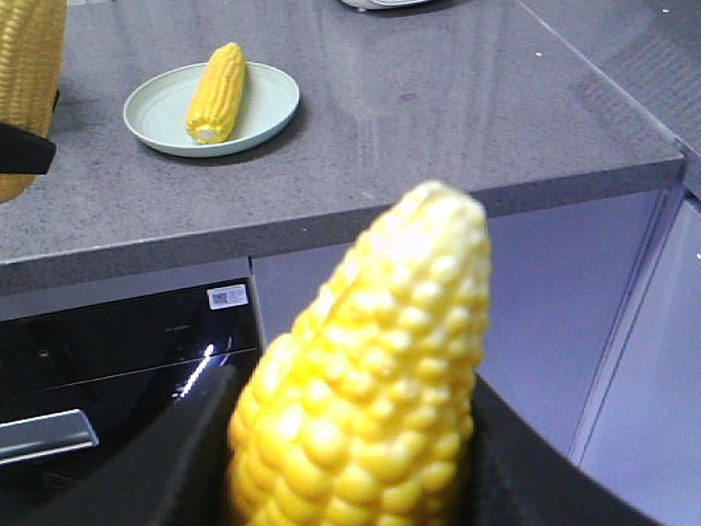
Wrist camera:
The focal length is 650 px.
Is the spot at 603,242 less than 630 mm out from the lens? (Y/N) N.
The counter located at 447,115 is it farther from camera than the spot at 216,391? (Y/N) Y.
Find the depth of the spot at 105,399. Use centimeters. 81.0 cm.
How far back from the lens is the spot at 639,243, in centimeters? 74.5 cm.
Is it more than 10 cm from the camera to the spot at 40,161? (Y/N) Y.
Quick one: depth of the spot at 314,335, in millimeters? 92 mm.
